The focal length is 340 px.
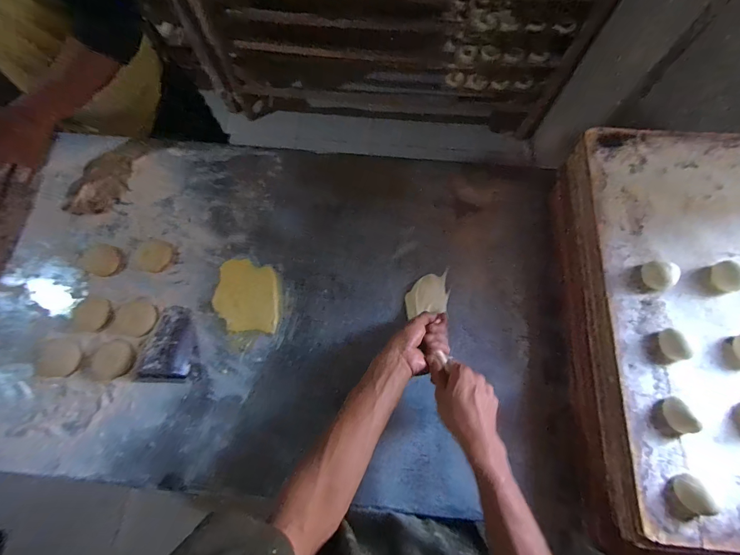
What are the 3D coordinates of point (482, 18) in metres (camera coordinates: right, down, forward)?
(0.459, -1.058, 1.378)

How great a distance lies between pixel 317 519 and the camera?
0.382 meters

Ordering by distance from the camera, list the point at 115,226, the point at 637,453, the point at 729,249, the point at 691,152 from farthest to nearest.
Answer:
the point at 115,226, the point at 691,152, the point at 729,249, the point at 637,453

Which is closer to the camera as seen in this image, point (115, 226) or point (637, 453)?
point (637, 453)

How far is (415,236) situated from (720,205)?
487 millimetres

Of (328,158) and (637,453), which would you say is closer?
(637,453)

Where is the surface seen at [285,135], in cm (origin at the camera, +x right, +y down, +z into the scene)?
(-50.2, -84.7, 201.5)

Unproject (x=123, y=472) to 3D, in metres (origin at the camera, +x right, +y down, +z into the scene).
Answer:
(-0.395, 0.313, 0.541)

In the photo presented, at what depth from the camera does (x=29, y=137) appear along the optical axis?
0.652 meters

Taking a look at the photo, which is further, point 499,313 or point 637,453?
point 499,313

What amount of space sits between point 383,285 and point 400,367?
173 mm

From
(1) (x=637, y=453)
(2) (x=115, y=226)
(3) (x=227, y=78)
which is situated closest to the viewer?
(1) (x=637, y=453)

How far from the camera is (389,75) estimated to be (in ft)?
5.964

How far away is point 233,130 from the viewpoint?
1.900 meters

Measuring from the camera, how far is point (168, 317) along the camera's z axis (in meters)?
0.597

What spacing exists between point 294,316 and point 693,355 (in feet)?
1.937

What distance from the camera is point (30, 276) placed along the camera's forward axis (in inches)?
25.95

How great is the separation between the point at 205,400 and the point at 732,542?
73.0cm

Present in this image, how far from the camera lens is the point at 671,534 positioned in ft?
1.332

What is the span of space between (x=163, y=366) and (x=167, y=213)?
1.009 ft

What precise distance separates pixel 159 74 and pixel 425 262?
758mm

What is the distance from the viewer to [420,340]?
0.515 meters

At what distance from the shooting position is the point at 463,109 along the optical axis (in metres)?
1.717
